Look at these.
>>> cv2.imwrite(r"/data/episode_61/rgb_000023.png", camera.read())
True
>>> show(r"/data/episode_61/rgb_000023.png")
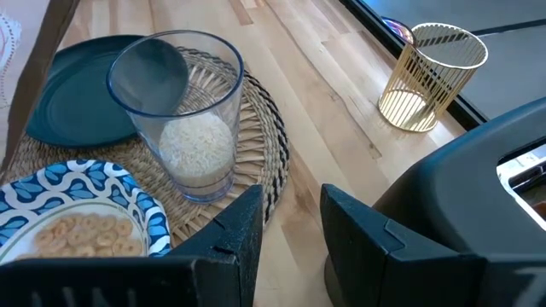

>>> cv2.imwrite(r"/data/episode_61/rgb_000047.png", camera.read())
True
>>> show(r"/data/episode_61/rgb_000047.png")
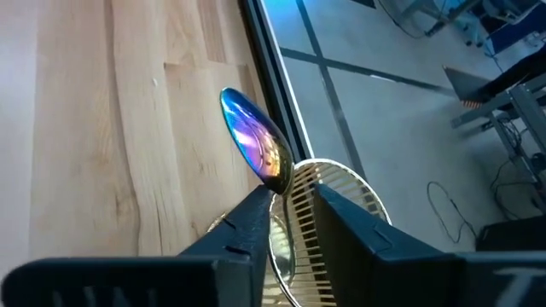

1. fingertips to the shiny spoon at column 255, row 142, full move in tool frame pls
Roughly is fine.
Left 17mm, up 21mm, forward 6mm.
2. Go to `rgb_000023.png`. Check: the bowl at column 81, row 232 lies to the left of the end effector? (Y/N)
Y.
